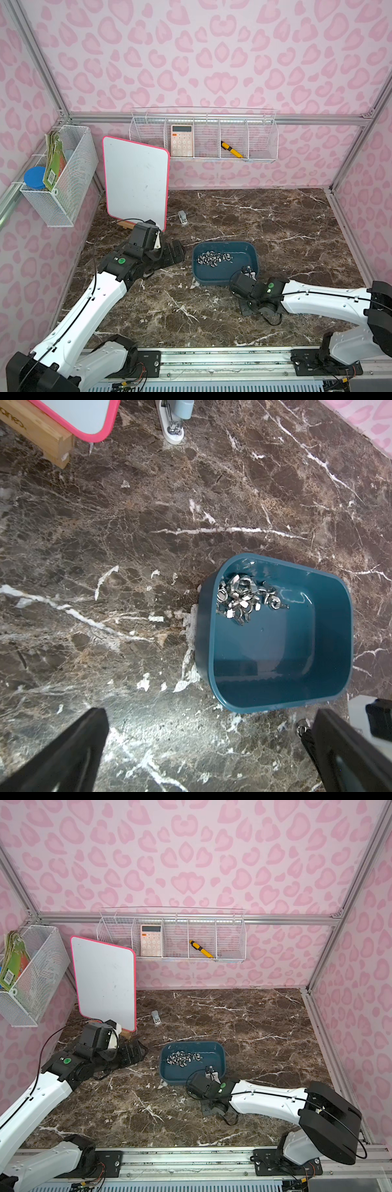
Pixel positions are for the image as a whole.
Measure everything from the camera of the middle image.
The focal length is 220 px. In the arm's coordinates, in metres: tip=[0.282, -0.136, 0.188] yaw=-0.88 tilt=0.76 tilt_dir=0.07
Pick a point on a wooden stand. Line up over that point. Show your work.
Wooden stand: pixel (46, 437)
Spot straight below the gripper: (135, 662)
Offset right in the picture ≈ -0.086 m
Offset up in the picture ≈ 0.178 m
Picture right, in the arm's axes = (cos(yaw), sin(yaw)) = (cos(-0.88), sin(-0.88)) = (0.637, -0.771)
Picture up, in the arm's axes = (-sin(yaw), cos(yaw)) = (0.771, 0.637)
Move = offset right * picture right + offset up * picture up = -0.086 * (0.637, -0.771) + 0.178 * (0.771, 0.637) = (0.082, 0.180) m
Target = tip + move = (0.282, -0.136) + (0.082, 0.180) = (0.364, 0.044) m
Length of the move = sqrt(0.082^2 + 0.180^2) = 0.198 m
Lined up before moving (within 0.02 m)? 0.198 >= 0.02, so no
